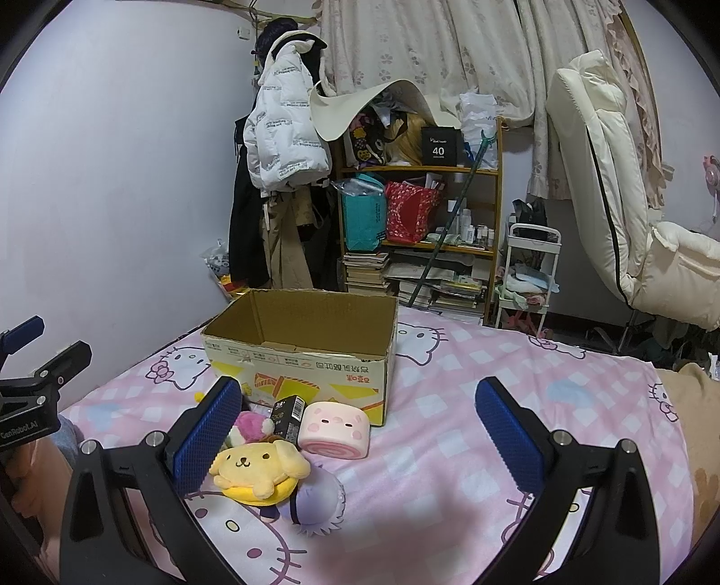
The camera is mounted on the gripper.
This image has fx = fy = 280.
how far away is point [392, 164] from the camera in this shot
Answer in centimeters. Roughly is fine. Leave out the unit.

108

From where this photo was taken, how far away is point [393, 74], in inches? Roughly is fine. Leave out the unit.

42

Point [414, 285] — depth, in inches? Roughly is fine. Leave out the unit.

47

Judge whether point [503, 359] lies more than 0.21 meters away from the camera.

yes

